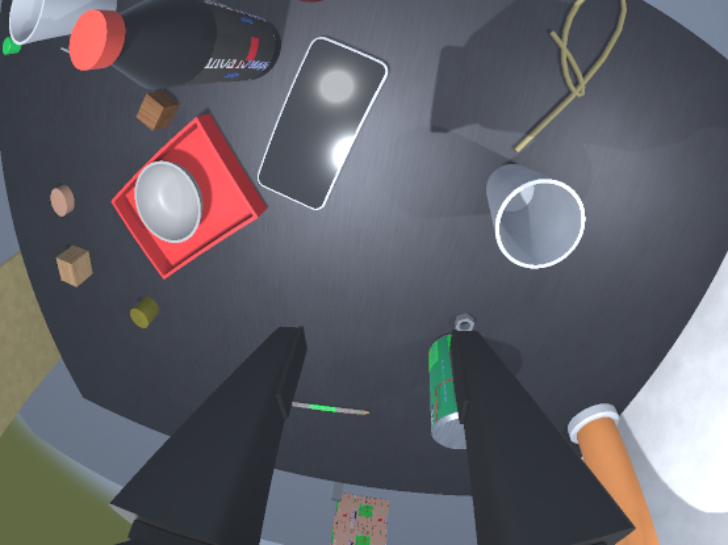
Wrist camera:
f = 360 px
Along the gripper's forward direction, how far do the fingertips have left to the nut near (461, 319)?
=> roughly 21.0 cm
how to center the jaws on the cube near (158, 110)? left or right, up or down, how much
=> left 22.1 cm / up 9.1 cm
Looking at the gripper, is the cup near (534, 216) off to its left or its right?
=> right
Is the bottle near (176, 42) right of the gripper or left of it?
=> left
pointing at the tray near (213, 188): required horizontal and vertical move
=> left 18.4 cm / up 0.0 cm
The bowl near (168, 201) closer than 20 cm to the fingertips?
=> no
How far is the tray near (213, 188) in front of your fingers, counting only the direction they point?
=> roughly 22.6 cm
